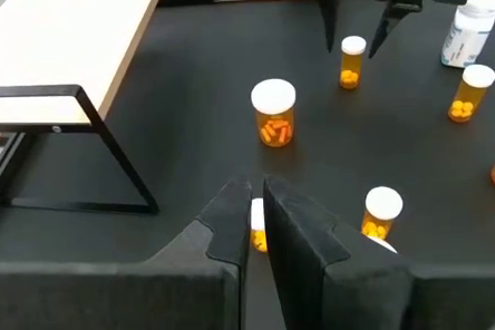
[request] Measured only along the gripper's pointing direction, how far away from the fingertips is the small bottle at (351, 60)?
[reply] 12.8 inches
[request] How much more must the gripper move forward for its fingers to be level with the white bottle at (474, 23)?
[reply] 12.5 inches
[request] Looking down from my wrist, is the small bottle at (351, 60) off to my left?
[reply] no
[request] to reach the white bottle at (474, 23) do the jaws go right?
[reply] yes
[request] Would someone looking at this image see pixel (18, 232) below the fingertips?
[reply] yes
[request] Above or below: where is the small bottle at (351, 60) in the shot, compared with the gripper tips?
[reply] above
